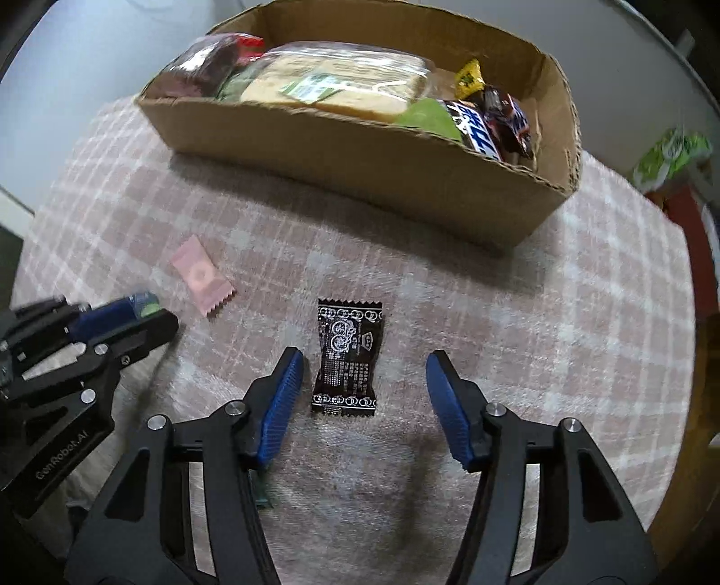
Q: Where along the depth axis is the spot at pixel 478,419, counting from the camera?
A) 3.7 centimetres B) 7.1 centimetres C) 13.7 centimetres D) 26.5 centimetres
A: B)
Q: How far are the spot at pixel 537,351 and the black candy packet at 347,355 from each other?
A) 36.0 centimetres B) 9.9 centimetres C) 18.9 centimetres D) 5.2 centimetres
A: B)
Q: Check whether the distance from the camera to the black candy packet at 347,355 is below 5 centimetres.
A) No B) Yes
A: A)
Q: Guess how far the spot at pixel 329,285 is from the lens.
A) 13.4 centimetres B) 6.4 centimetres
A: A)
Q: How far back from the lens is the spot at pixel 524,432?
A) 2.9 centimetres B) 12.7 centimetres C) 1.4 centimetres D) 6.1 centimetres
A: D)
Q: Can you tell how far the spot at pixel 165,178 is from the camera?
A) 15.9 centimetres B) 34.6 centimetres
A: A)
